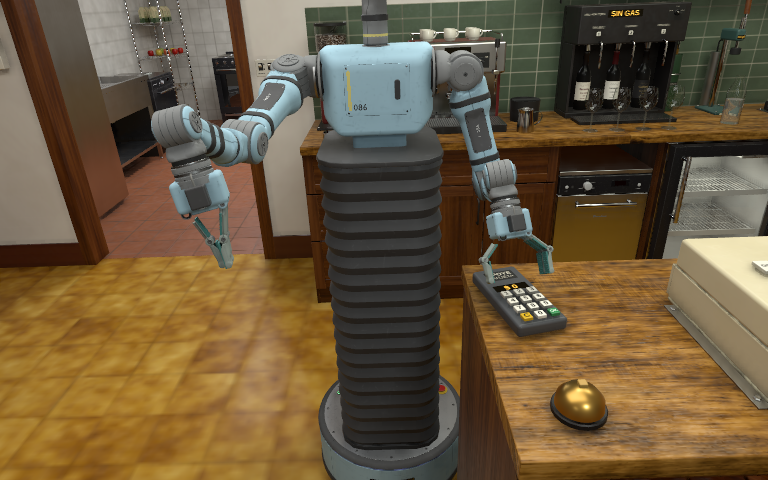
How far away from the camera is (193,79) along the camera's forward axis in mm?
7321

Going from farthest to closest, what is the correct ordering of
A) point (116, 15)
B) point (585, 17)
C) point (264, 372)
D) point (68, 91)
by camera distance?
point (116, 15) → point (68, 91) → point (585, 17) → point (264, 372)

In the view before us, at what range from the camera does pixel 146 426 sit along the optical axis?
206.3cm

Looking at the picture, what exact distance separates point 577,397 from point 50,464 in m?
1.991

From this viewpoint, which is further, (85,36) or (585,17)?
(85,36)

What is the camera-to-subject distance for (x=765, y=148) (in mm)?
2406

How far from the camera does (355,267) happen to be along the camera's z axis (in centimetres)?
133.2

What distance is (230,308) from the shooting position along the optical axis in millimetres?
2843

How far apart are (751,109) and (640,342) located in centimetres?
255.6

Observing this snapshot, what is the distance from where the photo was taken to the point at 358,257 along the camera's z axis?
133.0 centimetres

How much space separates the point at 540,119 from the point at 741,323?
1.806m

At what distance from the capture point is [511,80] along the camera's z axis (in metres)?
2.900

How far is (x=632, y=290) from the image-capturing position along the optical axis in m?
1.174

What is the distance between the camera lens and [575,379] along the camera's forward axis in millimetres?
846

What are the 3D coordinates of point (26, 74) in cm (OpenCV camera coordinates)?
(-200.8, -93.0, 287.0)

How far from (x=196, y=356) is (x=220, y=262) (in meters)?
1.777

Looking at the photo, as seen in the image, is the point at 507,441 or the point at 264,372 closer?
the point at 507,441

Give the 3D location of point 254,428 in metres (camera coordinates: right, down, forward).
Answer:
(-0.515, 0.750, 2.033)

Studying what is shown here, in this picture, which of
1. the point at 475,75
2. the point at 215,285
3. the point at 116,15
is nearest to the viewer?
the point at 475,75

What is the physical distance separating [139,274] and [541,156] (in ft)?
8.271

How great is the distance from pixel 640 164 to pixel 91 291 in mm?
3175

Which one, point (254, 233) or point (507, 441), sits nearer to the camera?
point (507, 441)

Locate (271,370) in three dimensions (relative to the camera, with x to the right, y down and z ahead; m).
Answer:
(-0.518, 0.600, 2.350)
